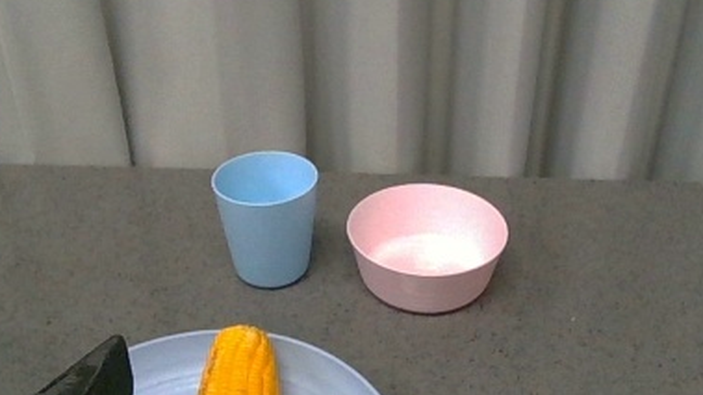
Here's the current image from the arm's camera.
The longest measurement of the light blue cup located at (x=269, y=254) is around 10.5cm.
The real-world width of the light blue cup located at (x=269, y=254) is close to 6.5cm.
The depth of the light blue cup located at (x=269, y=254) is 54.1cm.
